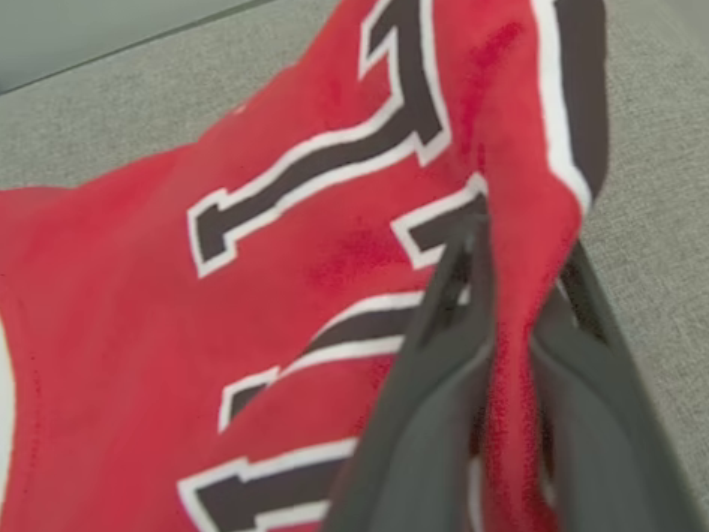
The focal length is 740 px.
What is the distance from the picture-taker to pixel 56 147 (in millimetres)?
255

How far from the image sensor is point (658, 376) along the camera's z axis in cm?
20.0

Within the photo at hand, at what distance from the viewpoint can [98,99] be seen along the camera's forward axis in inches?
10.30

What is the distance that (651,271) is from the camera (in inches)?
8.35

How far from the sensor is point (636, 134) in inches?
9.11

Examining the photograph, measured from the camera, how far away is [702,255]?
0.690 ft

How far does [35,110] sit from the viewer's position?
265 mm

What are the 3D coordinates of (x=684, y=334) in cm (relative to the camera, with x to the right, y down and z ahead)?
(9.4, 2.1, 20.4)

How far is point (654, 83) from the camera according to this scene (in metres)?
0.237

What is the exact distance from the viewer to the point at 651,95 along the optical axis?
0.236 m
